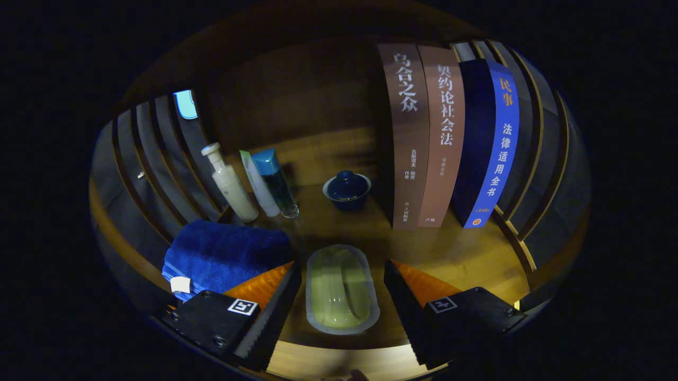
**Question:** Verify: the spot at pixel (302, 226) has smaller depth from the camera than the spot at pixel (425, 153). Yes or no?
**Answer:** no

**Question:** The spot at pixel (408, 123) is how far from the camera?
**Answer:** 13.9cm

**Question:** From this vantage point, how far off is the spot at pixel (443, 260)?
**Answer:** 17.8cm

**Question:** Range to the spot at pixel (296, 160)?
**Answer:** 34.6cm

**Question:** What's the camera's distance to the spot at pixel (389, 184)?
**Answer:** 33.1cm

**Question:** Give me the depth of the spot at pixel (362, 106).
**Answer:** 26.5cm

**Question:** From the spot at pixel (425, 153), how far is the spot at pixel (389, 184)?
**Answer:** 17.8cm

